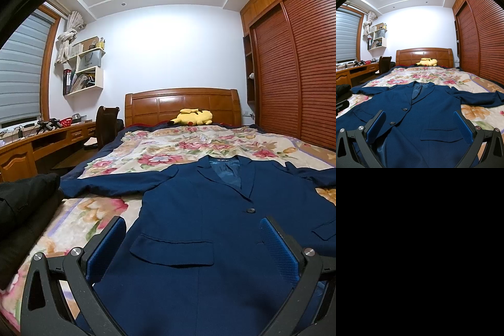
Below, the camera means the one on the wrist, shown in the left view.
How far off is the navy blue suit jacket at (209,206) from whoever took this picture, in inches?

11.8 in

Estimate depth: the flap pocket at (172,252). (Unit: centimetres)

19.9 cm

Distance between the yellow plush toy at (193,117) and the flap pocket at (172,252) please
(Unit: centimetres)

150.5 cm

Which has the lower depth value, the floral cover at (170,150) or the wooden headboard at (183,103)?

The floral cover

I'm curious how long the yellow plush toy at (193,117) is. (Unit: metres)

0.370 m

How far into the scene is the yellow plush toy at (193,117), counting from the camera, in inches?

60.8 in

